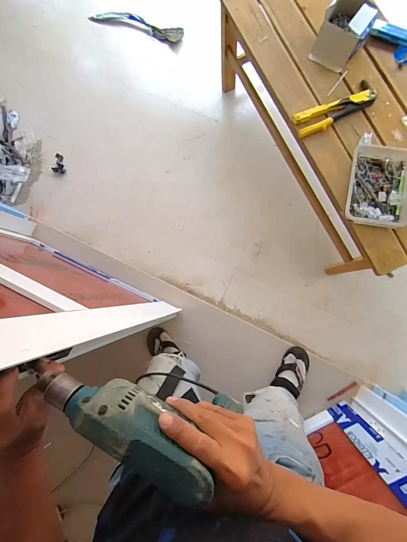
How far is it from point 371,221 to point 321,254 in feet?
1.435

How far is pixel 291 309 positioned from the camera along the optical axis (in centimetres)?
127.6

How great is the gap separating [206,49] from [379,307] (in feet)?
4.735

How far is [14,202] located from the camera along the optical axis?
1.445 m

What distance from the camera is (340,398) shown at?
1202 mm

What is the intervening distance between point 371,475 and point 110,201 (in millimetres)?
1432

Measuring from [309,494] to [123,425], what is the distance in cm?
21.7

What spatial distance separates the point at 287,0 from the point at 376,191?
0.699m

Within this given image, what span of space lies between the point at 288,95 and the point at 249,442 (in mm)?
985

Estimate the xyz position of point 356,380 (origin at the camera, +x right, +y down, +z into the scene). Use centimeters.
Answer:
(63.3, 45.4, 119.7)

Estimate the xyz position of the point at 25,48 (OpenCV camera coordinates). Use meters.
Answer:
(-0.967, -1.210, 1.565)

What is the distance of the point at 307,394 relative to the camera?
118.7cm

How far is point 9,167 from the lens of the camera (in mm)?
1437

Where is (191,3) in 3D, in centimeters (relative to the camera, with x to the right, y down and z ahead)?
(-6.5, -139.2, 151.0)

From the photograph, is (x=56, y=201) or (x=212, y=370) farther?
(x=56, y=201)

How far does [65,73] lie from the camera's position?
1515 mm

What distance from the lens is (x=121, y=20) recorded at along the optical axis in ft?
4.842

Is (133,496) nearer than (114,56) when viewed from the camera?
Yes

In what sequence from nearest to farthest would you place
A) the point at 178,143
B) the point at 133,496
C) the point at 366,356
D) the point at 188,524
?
the point at 188,524 < the point at 133,496 < the point at 366,356 < the point at 178,143

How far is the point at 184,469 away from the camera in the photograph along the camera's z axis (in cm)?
27.0

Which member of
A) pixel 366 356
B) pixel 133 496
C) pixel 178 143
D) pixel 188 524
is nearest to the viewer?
pixel 188 524

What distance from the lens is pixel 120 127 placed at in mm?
1453

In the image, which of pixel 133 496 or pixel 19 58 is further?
pixel 19 58
